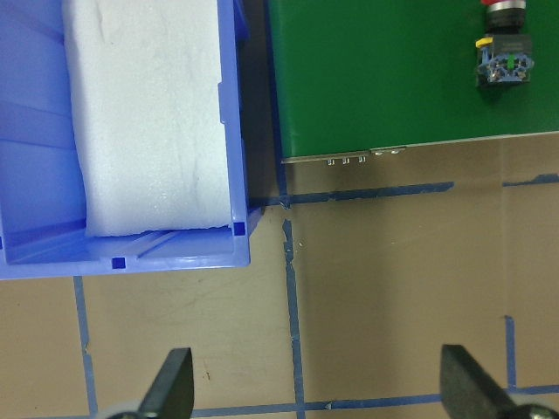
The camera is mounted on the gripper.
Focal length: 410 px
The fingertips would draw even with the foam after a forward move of 0.262 m.
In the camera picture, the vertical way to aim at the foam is up.
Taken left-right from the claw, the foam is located 0.151 m left.
